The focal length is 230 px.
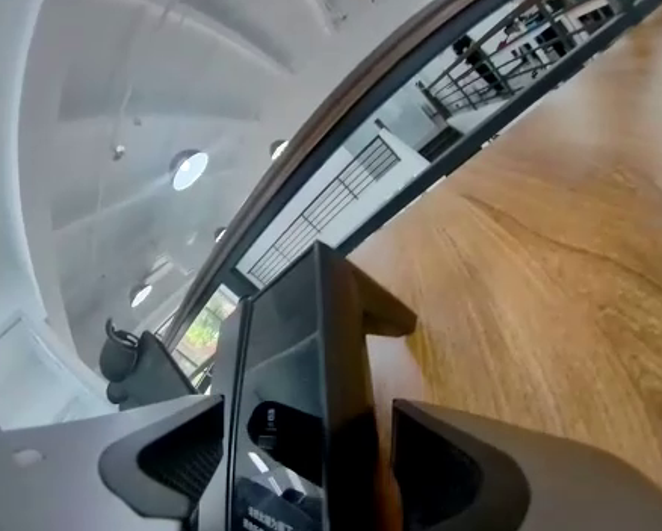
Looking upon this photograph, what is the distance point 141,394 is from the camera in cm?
60.3

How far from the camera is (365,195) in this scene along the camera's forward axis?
609.3 centimetres

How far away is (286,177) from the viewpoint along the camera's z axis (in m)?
0.415

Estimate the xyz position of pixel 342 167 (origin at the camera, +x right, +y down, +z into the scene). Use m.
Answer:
(0.332, -2.622, 5.953)

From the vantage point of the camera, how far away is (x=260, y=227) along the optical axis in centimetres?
48.6

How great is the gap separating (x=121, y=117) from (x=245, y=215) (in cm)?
307.7

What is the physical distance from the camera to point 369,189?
6.019 m

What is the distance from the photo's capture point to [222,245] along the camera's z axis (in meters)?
0.514

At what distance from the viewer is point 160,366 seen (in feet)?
1.902

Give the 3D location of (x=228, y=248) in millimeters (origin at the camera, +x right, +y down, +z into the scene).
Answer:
(-241, -43, 509)

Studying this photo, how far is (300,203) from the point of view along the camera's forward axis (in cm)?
629.5

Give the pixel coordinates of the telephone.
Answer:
(293, 404)

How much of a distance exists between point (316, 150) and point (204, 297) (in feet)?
1.736
